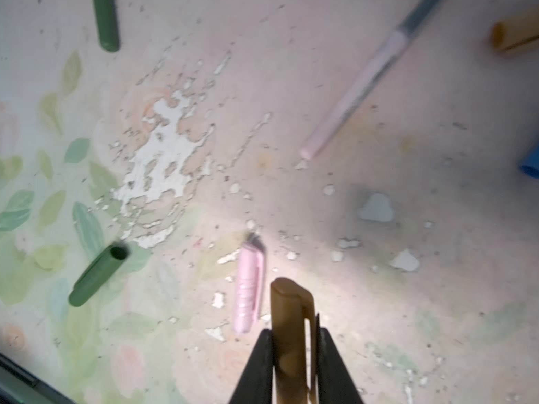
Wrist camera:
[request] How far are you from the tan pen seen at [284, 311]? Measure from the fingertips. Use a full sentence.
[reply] The gap between the jaw tips and the tan pen seen at [284, 311] is about 20 mm.
